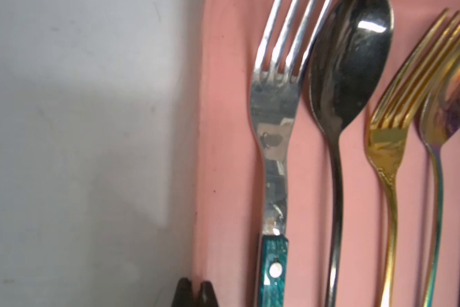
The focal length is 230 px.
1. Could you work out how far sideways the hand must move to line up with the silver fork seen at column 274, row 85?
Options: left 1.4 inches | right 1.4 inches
right 1.4 inches
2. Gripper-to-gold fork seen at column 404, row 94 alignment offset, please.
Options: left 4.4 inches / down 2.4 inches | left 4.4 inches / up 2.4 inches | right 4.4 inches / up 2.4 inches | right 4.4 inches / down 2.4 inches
right 4.4 inches / up 2.4 inches
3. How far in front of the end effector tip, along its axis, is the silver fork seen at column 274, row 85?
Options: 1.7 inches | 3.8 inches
1.7 inches
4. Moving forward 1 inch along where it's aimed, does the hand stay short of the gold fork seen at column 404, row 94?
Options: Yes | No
Yes
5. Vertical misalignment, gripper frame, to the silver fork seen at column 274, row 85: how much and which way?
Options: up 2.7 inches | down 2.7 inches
up 2.7 inches
